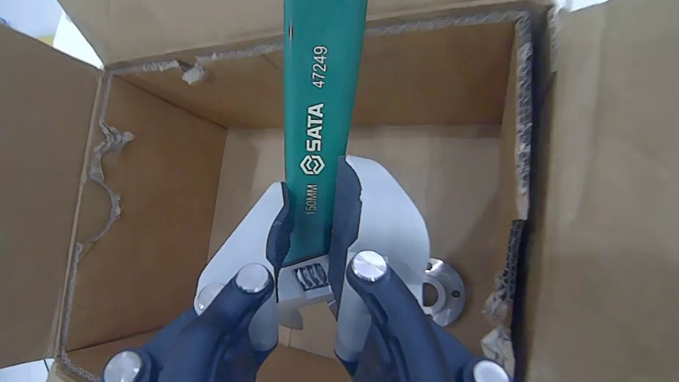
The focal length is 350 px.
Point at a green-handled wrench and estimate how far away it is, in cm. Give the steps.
Location: (319, 80)
Opposite edges: (284, 84), (356, 84)
Size in the image = 356 - 284 = 72 px
Real size: about 2.3 cm
Distance = focal length * real size / size in the image = 350 * 2.3 / 72 = 11.2 cm
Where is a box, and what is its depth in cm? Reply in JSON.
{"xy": [59, 200], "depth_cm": 25.6}
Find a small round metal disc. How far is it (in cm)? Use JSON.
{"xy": [443, 275], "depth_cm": 28.3}
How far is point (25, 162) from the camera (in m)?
0.235
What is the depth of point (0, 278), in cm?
22.4
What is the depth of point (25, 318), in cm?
23.7
